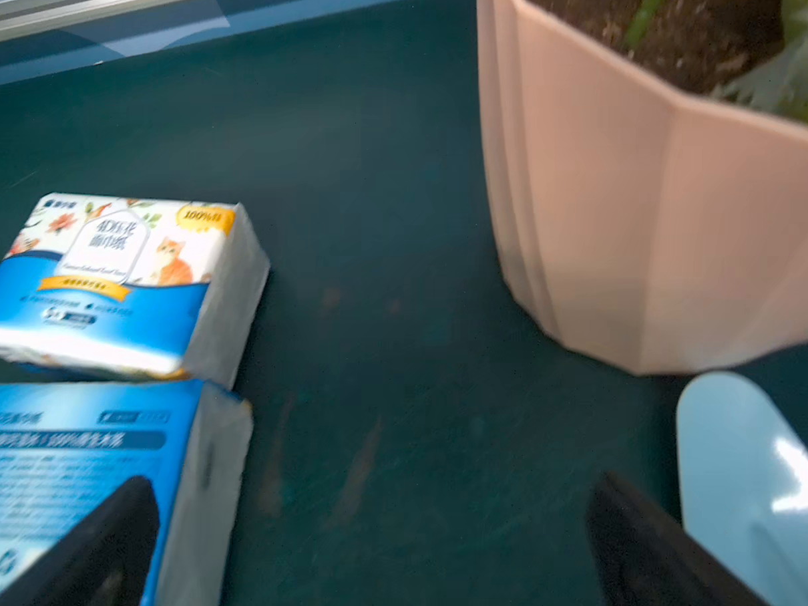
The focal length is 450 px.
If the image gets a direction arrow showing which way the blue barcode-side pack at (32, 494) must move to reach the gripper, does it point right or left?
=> right
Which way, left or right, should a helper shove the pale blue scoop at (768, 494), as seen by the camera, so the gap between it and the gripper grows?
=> right
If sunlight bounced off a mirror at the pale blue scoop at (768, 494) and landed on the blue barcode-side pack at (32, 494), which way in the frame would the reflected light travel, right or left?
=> left
